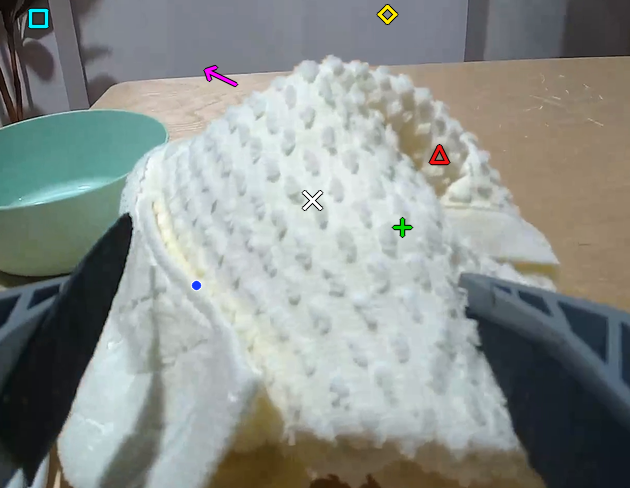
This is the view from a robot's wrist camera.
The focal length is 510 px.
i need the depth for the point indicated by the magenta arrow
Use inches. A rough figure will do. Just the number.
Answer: 66
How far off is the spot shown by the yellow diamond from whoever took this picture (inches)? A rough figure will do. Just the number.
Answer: 58
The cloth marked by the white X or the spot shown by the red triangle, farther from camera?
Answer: spot shown by the red triangle
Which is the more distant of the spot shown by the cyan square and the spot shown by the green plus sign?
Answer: spot shown by the cyan square
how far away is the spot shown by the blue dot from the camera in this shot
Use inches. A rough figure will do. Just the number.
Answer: 5
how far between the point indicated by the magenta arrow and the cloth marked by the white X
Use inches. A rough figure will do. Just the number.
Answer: 67
